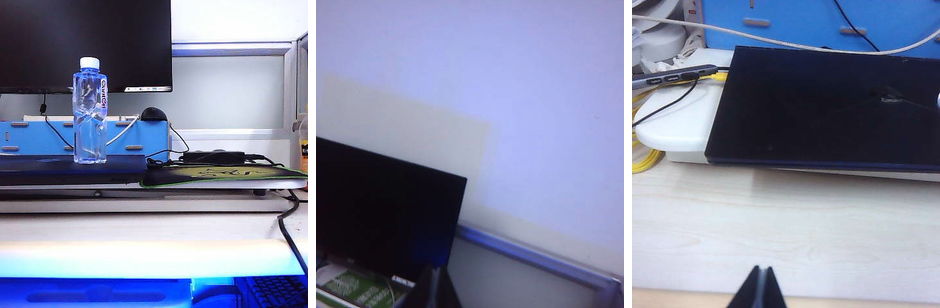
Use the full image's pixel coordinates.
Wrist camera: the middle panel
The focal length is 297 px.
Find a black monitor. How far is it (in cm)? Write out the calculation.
Position in the image: (368, 209)
Endpoints: (352, 259), (380, 155)
Size in the image = sqrt((380 - 352)^2 + (259 - 155)^2) = 108 px
True size: about 30.7 cm
Depth = focal length * true size / size in the image = 297 * 30.7 / 108 = 84.4 cm
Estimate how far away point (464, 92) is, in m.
0.819
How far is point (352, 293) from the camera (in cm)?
82.8
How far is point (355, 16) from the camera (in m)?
0.890
